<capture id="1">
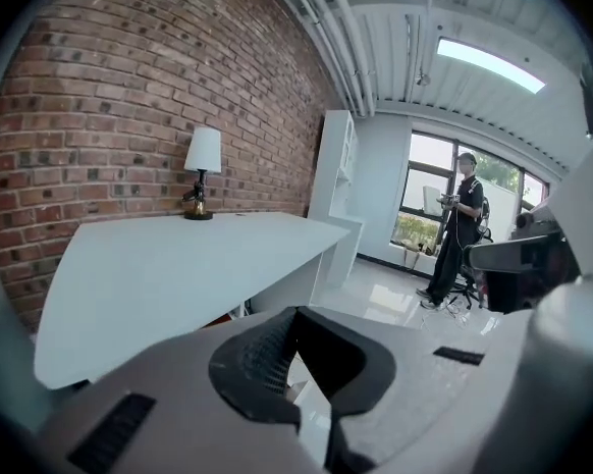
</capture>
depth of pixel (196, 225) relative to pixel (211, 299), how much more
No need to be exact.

12 in

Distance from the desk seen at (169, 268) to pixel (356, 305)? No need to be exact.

63 in

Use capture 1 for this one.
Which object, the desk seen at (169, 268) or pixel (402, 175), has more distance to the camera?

pixel (402, 175)

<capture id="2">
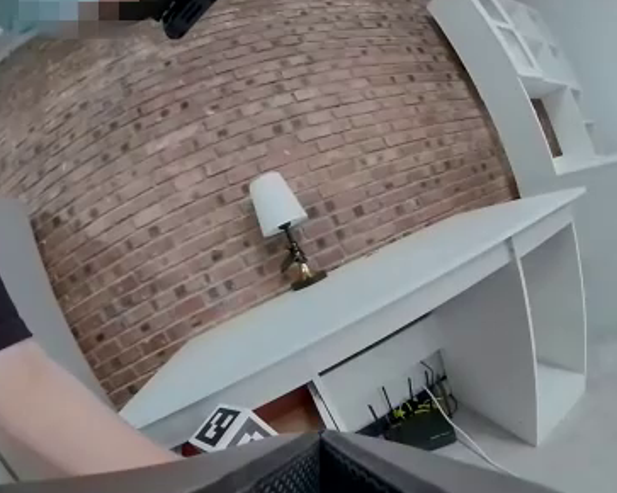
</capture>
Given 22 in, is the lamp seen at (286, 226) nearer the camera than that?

no

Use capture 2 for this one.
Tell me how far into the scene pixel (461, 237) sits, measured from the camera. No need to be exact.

23 in

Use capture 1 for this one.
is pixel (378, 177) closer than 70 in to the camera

no

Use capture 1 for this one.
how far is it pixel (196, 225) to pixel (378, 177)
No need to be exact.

113 in

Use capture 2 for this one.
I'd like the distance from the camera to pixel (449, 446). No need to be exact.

28 in

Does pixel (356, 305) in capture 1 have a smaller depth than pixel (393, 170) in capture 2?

no

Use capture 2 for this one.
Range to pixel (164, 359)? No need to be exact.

33 in

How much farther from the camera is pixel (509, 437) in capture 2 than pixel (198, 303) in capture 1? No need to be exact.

16 in

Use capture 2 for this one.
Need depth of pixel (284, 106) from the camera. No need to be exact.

40 in

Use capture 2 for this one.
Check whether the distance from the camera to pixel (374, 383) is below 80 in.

yes

